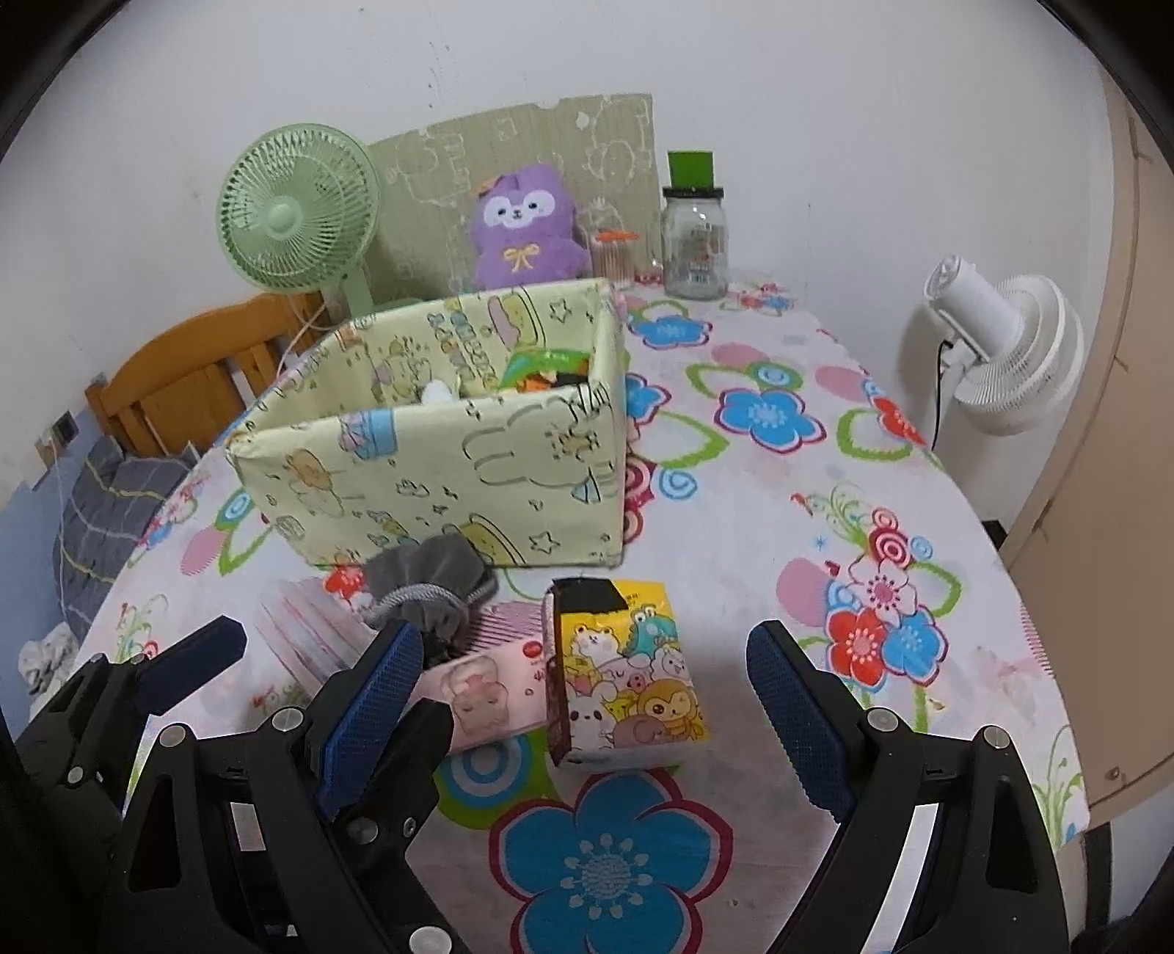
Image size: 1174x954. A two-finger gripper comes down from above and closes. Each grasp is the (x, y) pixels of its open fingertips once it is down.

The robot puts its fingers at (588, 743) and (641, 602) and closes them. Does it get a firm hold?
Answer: No

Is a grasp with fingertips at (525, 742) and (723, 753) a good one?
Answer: Yes

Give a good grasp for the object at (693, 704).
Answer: [[524, 692], [708, 665]]

